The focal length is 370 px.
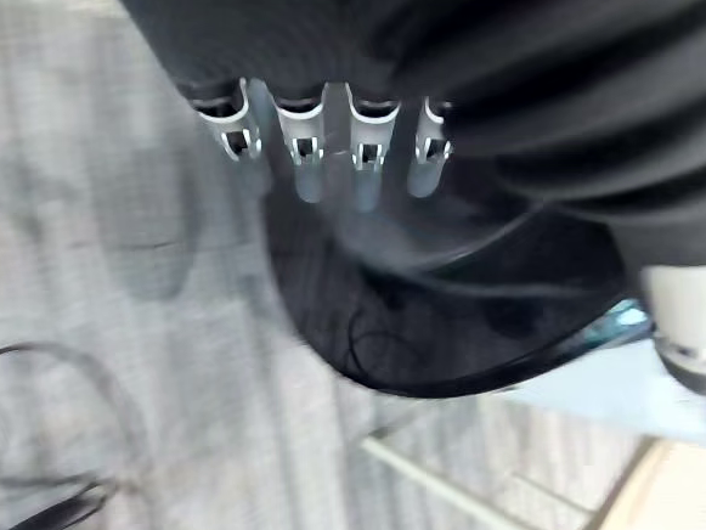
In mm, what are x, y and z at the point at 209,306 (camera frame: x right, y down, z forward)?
(-218, 64, 560)

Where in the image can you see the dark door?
(447, 332)

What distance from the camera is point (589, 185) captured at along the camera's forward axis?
0.210 feet

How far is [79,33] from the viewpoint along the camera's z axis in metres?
0.505

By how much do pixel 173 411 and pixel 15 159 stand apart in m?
0.374

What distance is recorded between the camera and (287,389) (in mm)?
615

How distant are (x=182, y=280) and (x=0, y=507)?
1.079ft

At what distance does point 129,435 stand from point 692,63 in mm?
611

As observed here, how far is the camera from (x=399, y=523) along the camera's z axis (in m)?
0.724

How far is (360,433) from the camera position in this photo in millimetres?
689

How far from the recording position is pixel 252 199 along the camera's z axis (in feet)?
2.016

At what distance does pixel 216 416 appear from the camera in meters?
0.548

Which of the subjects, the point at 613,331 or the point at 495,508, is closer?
the point at 613,331

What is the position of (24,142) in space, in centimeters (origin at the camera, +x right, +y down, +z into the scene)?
(-40.4, -14.9, 46.4)

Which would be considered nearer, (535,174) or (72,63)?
(535,174)

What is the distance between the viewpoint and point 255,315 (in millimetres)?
597

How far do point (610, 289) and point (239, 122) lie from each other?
0.696ft

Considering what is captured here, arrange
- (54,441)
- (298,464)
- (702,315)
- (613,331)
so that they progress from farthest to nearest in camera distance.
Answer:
(298,464) > (54,441) > (613,331) > (702,315)
